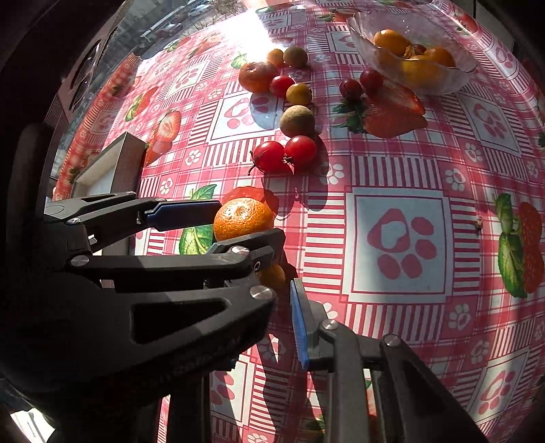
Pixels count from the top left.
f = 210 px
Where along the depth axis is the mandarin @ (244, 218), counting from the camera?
Depth: 11.6 centimetres.
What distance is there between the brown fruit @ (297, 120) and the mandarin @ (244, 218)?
They're about 7.9 centimetres apart.
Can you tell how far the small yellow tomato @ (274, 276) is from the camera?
Roughly 11.7 centimetres from the viewpoint.
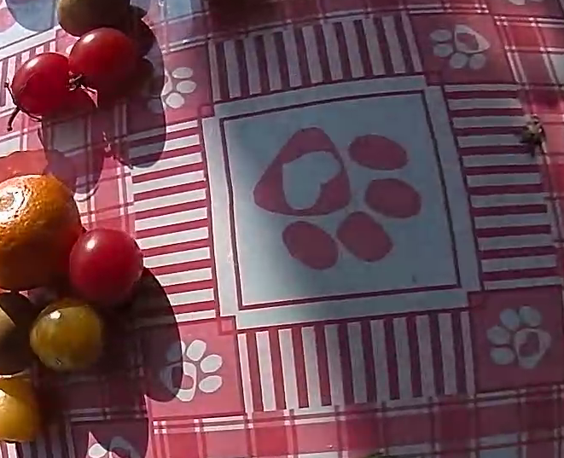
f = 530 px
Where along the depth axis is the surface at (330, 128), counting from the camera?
Depth: 16.0 centimetres.
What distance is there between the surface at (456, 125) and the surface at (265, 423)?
They're about 10.7 centimetres apart.
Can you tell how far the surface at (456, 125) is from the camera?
Roughly 15.6 centimetres from the viewpoint.
